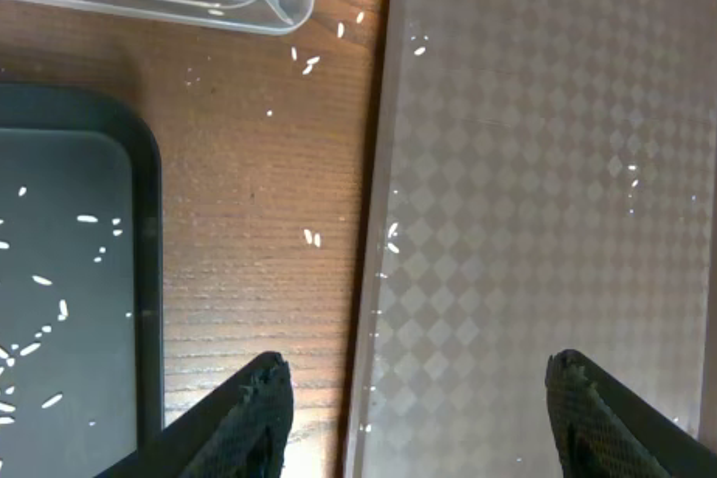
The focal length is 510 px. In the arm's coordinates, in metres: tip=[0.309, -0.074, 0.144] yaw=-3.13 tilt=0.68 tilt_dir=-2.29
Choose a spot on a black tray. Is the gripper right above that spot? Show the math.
Black tray: at (55, 142)
Spot straight below the gripper: (252, 280)
Gap right in the image ≈ -0.076 m
Gap up in the image ≈ 0.057 m
Image right, in the arm's axes = (cos(yaw), sin(yaw)) = (cos(-3.13), sin(-3.13)) = (-1.000, -0.012)
Image up, in the arm's axes = (-sin(yaw), cos(yaw)) = (0.012, -1.000)
Move = gap right × image right + gap up × image up = -0.076 × (-1.000, -0.012) + 0.057 × (0.012, -1.000) = (0.077, -0.056) m
Target = tip + move = (0.309, -0.074) + (0.077, -0.056) = (0.386, -0.130) m
Distance to move = √(0.077² + (-0.056)²) = 0.095 m
Lined up (within 0.02 m)? 0.095 ≥ 0.02, so no
